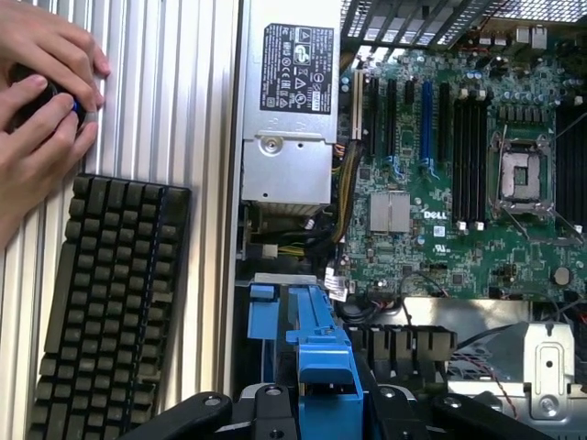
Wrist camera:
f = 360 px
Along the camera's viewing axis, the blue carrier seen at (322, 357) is 10.8 cm out.
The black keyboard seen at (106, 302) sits 38.0 cm from the camera.
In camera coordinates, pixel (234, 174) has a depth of 24.8 cm.
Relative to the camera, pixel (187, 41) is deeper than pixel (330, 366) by 32.2 cm.
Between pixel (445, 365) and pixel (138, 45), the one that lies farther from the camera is pixel (138, 45).
